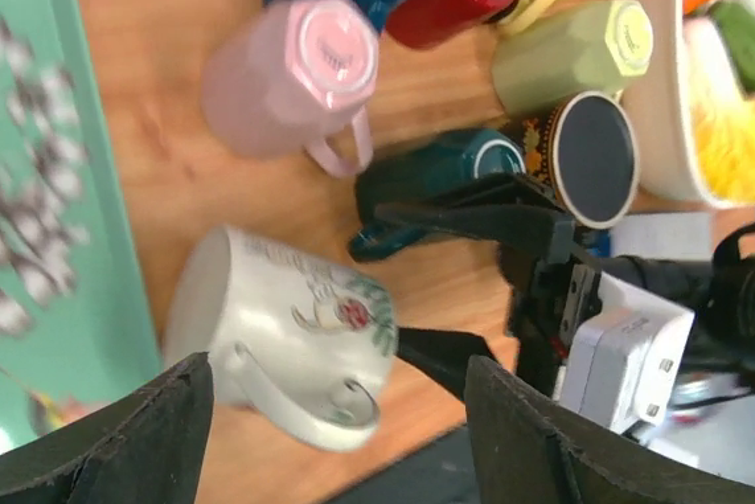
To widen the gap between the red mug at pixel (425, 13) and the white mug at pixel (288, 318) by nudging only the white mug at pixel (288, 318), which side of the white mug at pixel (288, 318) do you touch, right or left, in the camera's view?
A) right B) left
A
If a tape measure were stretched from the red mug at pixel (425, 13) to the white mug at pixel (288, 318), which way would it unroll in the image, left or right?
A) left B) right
A
